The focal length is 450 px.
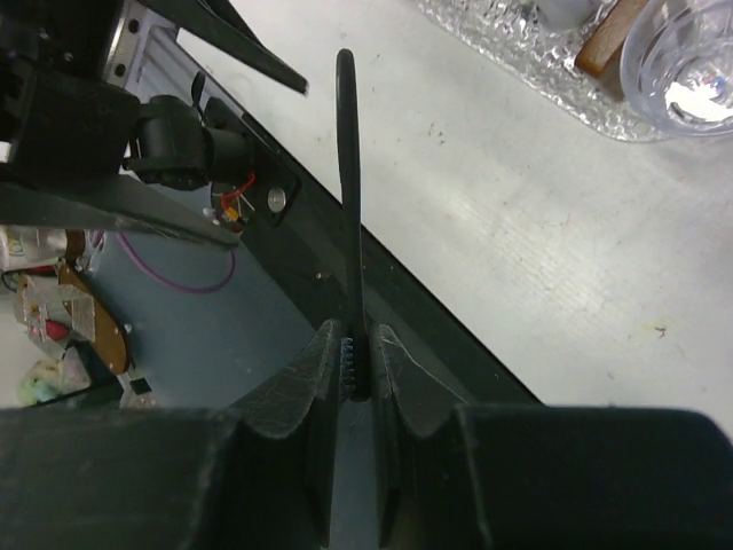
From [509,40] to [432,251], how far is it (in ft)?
0.61

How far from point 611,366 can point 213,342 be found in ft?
1.69

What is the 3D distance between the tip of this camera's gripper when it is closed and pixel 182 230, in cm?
8.8

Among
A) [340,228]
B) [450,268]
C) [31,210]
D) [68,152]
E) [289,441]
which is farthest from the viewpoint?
[340,228]

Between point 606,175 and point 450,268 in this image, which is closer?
point 606,175

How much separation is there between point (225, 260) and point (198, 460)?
614 mm

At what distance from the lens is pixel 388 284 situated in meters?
0.46

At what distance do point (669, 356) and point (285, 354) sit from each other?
0.40 metres

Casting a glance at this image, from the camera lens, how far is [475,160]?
0.39 metres

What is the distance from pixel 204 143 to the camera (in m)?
0.49

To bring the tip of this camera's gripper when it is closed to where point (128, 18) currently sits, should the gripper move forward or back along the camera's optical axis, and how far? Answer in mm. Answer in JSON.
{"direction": "forward", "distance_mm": 45}

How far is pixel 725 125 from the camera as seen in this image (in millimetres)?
286

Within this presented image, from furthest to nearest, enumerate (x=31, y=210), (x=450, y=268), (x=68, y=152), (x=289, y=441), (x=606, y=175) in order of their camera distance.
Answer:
(x=450, y=268) → (x=606, y=175) → (x=68, y=152) → (x=31, y=210) → (x=289, y=441)

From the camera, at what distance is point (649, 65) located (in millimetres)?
252

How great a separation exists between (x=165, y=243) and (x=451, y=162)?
0.50 m

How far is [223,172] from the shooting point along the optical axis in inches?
20.49

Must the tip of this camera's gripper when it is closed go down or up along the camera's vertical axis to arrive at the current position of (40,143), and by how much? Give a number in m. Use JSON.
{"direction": "up", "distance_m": 0.072}

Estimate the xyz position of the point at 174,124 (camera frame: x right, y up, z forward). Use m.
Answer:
(-0.190, 0.149, 0.448)

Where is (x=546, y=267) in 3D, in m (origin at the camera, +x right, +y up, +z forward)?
(0.147, 0.005, 0.363)

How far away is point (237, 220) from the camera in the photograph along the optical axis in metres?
0.58

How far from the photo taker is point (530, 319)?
0.38 meters

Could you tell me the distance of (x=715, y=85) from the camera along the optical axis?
0.28m

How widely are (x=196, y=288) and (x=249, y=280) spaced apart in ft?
0.41

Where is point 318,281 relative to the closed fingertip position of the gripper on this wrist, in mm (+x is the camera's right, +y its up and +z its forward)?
(-48, 10, 363)

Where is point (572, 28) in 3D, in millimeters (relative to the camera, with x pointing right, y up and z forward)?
(125, 147, 268)

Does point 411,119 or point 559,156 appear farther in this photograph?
point 411,119

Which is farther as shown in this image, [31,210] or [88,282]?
[88,282]
